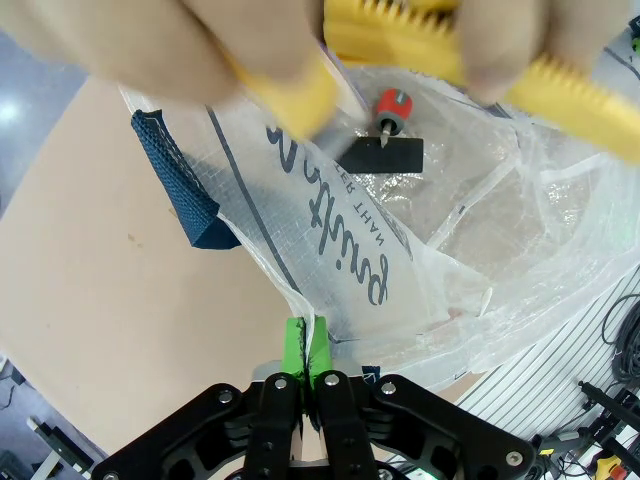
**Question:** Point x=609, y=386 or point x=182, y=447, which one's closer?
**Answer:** point x=182, y=447

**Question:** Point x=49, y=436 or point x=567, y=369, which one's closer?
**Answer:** point x=567, y=369

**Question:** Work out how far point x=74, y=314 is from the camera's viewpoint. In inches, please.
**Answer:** 14.7

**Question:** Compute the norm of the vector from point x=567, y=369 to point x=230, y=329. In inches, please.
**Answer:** 15.0

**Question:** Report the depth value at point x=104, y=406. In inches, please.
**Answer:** 15.8

